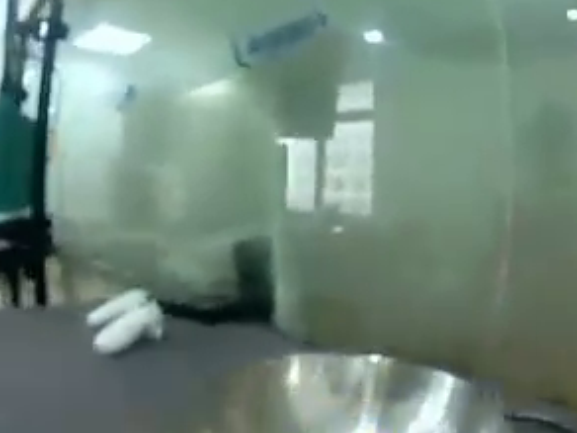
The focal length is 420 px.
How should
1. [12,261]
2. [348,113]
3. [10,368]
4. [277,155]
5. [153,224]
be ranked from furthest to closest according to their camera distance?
[12,261] → [153,224] → [277,155] → [348,113] → [10,368]

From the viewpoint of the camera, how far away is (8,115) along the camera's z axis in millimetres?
728

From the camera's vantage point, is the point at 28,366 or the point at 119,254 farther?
the point at 119,254

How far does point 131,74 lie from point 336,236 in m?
0.864

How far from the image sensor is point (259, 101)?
2.582ft

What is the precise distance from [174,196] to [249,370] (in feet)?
2.480

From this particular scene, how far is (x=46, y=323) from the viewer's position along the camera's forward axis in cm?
60.6

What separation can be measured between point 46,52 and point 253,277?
741mm

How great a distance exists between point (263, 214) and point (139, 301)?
286 millimetres

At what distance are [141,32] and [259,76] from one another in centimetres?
58.0

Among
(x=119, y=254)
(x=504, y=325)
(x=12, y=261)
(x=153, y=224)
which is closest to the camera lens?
(x=504, y=325)

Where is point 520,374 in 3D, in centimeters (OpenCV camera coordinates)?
(31.9, 19.4, 46.1)

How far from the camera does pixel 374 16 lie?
605 mm

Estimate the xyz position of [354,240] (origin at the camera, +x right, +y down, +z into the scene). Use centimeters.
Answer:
(10.7, 3.6, 65.9)

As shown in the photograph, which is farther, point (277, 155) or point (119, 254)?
point (119, 254)

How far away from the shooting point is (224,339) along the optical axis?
2.081ft

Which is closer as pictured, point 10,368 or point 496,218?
point 10,368

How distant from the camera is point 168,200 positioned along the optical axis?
101.3 cm

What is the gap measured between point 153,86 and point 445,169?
0.833m

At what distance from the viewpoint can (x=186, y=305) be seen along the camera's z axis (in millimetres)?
746

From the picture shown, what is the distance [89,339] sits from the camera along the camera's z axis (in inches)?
22.24

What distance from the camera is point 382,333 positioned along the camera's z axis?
0.622 meters

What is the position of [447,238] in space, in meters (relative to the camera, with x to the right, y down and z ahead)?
(0.222, 0.026, 0.547)
